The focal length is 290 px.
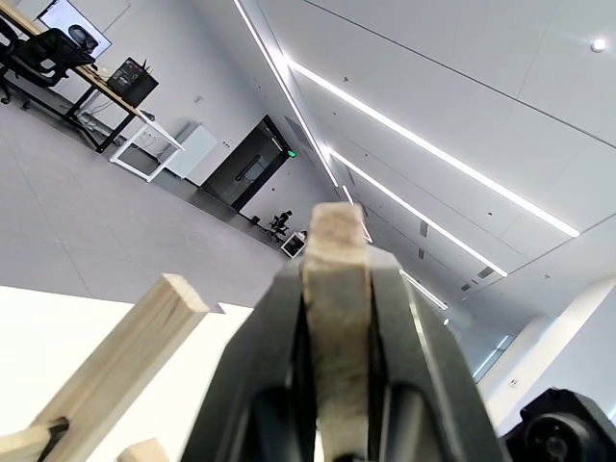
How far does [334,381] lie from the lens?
0.069 metres

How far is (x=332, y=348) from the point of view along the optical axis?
6.7 cm

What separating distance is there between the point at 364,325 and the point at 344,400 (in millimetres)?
21

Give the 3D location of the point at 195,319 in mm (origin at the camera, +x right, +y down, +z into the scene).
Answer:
(-73, 43, 174)

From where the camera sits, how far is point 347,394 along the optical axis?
0.070 m

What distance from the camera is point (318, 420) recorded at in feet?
0.244

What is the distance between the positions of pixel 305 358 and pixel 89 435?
176mm

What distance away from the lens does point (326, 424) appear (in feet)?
0.245

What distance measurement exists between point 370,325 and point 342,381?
0.052 feet

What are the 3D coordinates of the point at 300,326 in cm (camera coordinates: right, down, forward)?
(-0.4, 1.7, 6.3)

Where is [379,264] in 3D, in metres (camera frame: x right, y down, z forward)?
(0.016, 0.005, 0.076)

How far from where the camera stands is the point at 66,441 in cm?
15.6

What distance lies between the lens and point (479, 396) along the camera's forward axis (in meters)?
0.052

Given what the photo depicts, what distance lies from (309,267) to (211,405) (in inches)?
1.29

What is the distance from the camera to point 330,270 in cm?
6.4

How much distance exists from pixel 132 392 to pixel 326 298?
16.2 centimetres

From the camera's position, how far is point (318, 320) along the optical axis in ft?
0.215
